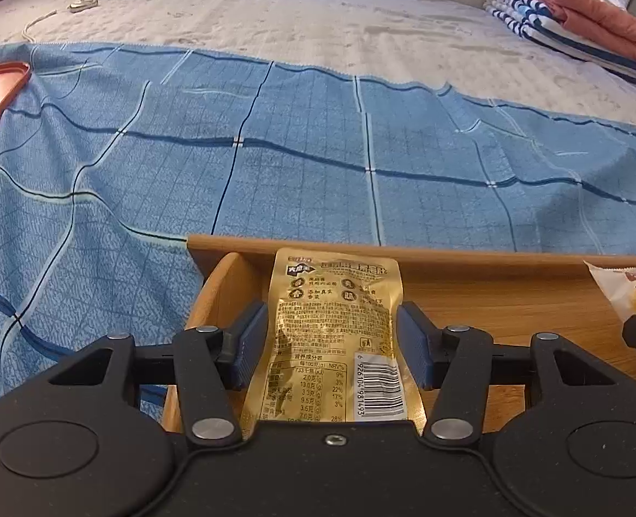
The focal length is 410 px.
Operator: Is it the surface at (218, 65) or the surface at (463, 394) that's farther from the camera?
Robot: the surface at (218, 65)
Operator: What distance is the surface at (140, 361) from the camera at, in cm?
Robot: around 9.3 centimetres
Operator: which is nearer, the surface at (368, 391) or the surface at (189, 301)
Robot: the surface at (368, 391)
Operator: In this picture, how far from the camera is the surface at (326, 290), in cm?
Robot: around 17.5 centimetres
Operator: What's the camera's distance to the surface at (105, 111), in cm?
Robot: around 32.7 centimetres
Operator: Distance between the surface at (218, 65) and the surface at (326, 290) please
In cm, please.
Robot: around 37.0 centimetres
